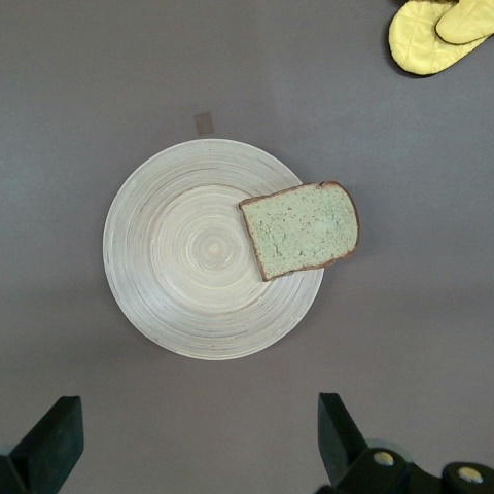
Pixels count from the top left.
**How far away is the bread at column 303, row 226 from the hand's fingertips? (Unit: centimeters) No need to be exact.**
38

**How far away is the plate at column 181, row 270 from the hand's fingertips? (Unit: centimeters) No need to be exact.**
41

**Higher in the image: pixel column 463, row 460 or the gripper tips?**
the gripper tips

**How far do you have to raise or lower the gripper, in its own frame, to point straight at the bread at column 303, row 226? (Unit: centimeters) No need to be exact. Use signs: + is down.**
-6

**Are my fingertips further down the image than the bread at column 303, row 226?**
yes

